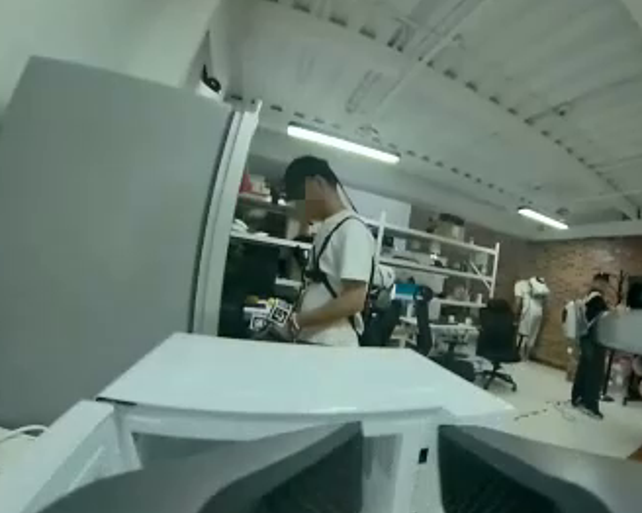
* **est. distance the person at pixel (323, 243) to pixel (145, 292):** 0.75 meters.
